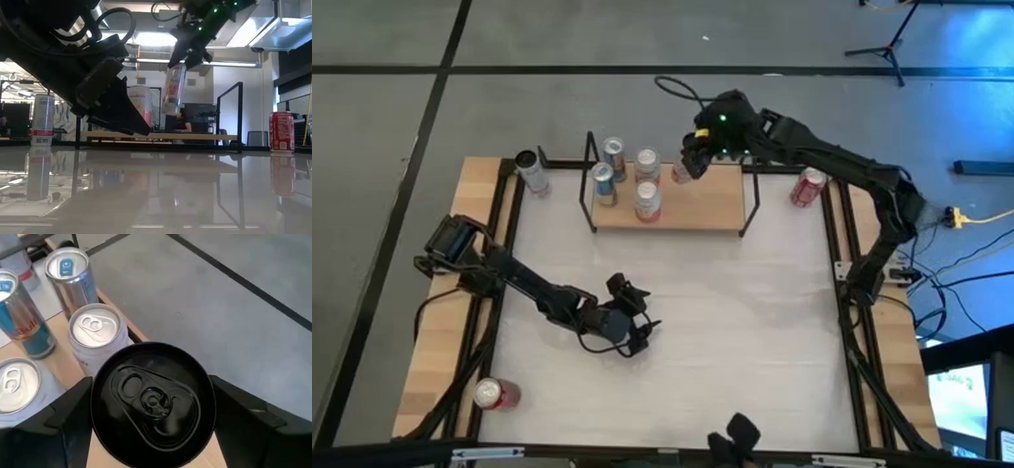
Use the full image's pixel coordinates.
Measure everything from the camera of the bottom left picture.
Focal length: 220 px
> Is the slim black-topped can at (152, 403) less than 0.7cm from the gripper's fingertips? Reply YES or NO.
NO
